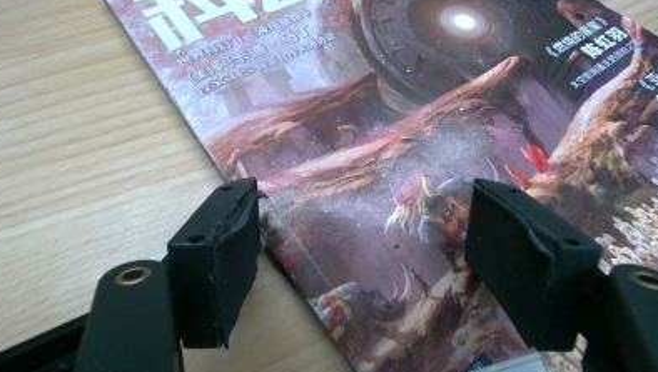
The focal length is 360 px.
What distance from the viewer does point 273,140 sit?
115mm

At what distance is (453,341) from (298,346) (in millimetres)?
43

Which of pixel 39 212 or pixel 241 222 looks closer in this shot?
pixel 241 222

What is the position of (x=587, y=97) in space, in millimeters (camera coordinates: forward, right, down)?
(138, 99, -34)

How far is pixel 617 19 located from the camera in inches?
6.57

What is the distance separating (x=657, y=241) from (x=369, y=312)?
8.4cm

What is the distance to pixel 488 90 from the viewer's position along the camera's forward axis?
13.8cm

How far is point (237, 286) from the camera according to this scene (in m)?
0.08

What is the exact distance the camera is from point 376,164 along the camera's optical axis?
0.11 m

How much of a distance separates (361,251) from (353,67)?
78 mm

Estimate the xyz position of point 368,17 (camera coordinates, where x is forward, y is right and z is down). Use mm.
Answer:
(161, 17, -75)

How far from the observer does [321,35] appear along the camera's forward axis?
5.99 inches

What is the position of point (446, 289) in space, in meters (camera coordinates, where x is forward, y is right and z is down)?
(0.093, 0.030, 0.027)

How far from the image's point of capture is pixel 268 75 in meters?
0.13

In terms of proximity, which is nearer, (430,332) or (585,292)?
(585,292)

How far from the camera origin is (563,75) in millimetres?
146

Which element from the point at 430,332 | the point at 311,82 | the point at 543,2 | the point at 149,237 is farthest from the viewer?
the point at 543,2

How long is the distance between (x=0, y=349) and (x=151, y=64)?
0.10 meters

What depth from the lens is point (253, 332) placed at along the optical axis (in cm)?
10.5

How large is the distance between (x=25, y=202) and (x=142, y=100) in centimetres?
5.0

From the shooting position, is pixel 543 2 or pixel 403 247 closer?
pixel 403 247

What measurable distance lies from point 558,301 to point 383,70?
0.10 m

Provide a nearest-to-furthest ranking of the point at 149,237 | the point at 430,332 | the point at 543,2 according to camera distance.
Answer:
the point at 430,332, the point at 149,237, the point at 543,2
